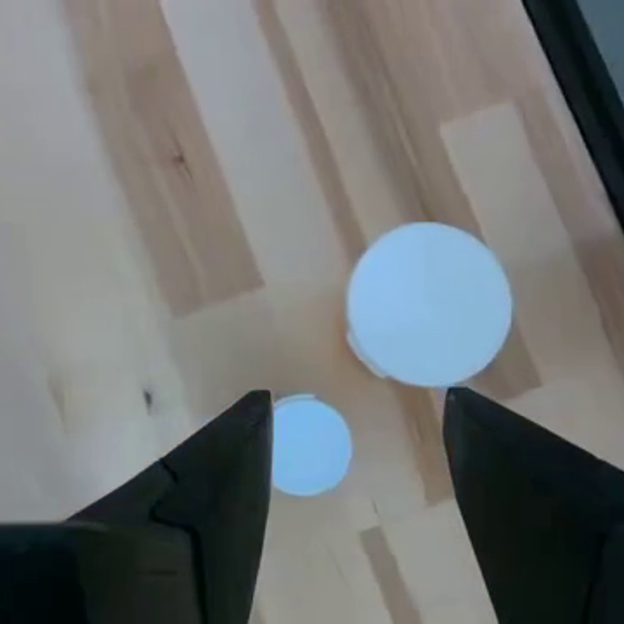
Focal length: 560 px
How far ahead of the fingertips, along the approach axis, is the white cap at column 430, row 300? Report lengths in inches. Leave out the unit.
1.9
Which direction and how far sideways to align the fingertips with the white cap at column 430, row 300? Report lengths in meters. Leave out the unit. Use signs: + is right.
0.023
